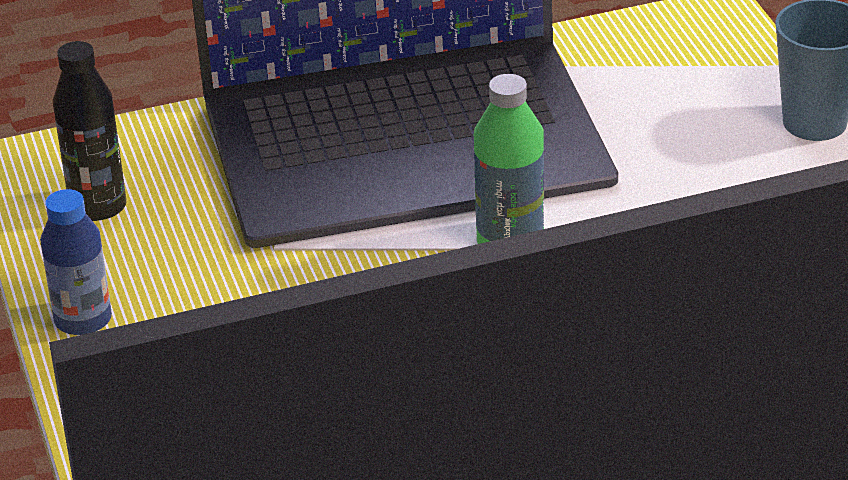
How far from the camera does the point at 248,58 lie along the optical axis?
7.225 ft

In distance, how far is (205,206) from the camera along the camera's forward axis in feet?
6.918

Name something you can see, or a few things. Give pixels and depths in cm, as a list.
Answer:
- bottle (74, 266): 193.5 cm

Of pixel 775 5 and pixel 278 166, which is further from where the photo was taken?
pixel 775 5

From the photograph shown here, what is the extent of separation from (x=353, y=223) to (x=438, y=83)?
214 millimetres

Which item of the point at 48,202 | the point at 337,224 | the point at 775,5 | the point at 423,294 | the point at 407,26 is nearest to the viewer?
the point at 423,294

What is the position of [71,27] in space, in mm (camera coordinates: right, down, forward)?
(-562, -339, 3869)

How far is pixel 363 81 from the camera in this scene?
7.301 ft

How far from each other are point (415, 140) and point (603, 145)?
0.545 ft

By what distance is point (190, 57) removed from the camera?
149.21 inches

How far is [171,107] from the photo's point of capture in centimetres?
222.8

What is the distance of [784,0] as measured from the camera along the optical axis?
12.661 feet

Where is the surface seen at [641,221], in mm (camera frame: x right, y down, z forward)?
(135, -11, 1507)

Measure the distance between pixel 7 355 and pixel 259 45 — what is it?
1.170 meters

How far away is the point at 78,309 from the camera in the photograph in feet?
6.436

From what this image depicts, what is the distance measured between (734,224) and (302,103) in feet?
2.456

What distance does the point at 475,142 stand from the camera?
6.509ft

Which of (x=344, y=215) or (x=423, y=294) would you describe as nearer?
(x=423, y=294)
